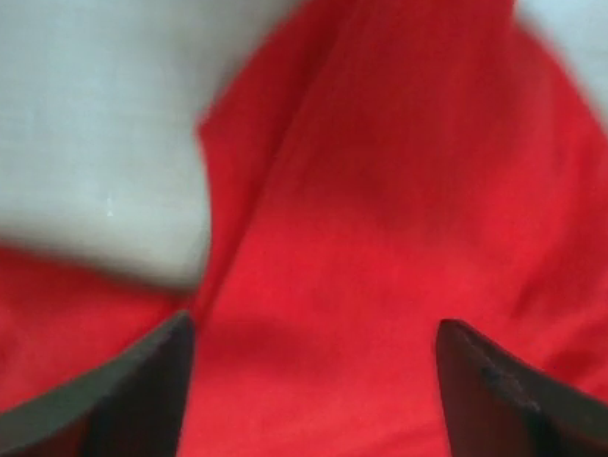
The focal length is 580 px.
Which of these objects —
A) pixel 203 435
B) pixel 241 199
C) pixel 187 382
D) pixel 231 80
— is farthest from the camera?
pixel 203 435

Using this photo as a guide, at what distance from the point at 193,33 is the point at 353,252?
0.09 m

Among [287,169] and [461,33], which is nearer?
[461,33]

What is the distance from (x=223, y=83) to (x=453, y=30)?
0.06 meters

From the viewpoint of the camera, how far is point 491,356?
0.357ft

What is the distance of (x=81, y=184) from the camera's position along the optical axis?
0.18 meters

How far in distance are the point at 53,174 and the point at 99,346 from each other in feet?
0.24

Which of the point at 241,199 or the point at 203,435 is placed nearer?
the point at 241,199

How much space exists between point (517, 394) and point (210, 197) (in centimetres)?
12.3

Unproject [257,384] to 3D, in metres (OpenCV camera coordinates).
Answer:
(-0.018, 0.062, 0.228)

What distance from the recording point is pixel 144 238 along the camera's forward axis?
198 mm

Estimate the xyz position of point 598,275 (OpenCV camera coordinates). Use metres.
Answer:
(0.107, 0.017, 0.203)

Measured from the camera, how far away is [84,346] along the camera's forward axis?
221mm

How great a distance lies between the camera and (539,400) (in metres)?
0.09

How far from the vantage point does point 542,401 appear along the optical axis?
8.5 cm

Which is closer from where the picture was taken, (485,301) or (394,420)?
(485,301)

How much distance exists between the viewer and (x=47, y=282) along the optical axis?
0.681 ft

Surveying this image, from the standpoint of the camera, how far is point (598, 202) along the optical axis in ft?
0.61

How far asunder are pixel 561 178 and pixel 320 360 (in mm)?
112

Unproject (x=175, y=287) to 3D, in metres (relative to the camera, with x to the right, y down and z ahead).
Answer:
(-0.047, 0.022, 0.212)

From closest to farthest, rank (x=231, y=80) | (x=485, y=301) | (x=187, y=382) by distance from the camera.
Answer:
(x=187, y=382)
(x=231, y=80)
(x=485, y=301)

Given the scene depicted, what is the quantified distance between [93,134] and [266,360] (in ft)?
0.35

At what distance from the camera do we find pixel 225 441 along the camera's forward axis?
0.25 metres
